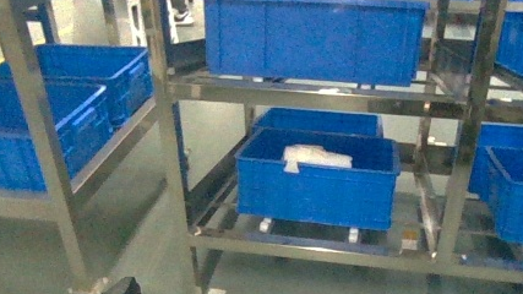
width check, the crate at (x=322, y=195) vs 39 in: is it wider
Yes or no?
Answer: no
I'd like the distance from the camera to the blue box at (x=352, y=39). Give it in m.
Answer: Maybe 1.027 m.
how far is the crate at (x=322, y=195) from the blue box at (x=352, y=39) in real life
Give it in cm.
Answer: I get 43.1 cm.
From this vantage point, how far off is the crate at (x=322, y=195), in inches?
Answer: It's about 50.9 in away.
